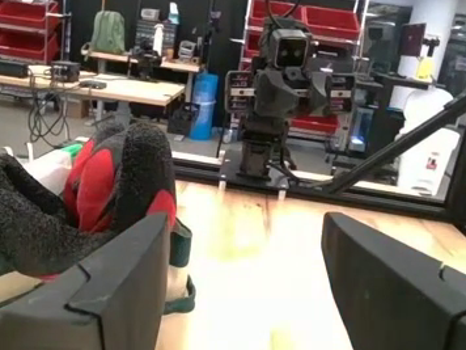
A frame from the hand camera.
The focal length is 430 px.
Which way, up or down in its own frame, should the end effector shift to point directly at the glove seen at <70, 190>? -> down
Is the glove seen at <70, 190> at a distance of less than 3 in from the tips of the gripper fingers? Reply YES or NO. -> NO
